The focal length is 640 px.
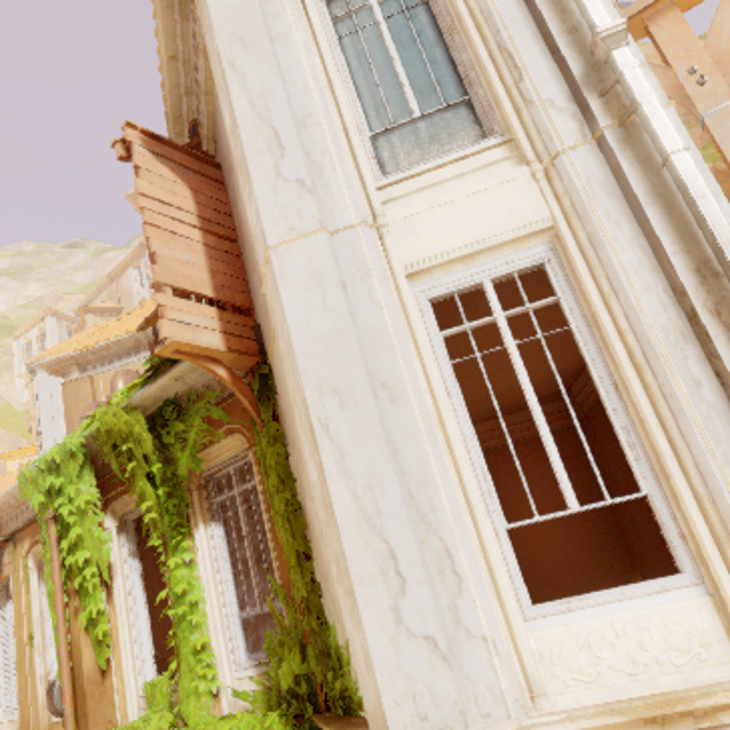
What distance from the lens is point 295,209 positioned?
5.63m

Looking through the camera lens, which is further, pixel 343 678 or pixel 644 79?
pixel 343 678

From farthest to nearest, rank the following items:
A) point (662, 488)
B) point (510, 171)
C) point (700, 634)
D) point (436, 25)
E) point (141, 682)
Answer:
1. point (141, 682)
2. point (436, 25)
3. point (510, 171)
4. point (662, 488)
5. point (700, 634)

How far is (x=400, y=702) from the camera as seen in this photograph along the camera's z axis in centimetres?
420

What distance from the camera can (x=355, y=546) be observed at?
180 inches

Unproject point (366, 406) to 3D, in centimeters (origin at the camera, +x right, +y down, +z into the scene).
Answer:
(-3, 32, 493)

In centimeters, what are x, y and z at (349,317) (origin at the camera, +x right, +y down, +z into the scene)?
(-16, -37, 520)

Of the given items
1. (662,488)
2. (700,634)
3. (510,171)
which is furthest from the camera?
(510,171)

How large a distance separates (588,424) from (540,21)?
299 inches

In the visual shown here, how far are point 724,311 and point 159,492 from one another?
696cm

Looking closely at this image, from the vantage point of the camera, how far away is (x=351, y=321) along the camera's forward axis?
520 centimetres

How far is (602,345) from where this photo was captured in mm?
5223

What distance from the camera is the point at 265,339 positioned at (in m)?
7.81

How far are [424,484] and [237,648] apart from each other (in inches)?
191

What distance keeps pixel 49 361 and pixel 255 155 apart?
11.3 meters

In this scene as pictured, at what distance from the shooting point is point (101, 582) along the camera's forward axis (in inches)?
381

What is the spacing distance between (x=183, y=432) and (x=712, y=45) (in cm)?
698

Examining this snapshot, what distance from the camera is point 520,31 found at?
19.8 feet

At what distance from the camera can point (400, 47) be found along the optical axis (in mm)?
6775

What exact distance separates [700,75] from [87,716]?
10577 mm

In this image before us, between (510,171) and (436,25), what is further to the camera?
(436,25)

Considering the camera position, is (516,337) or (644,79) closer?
(644,79)

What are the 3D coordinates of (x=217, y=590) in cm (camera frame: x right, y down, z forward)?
(-203, 308, 838)
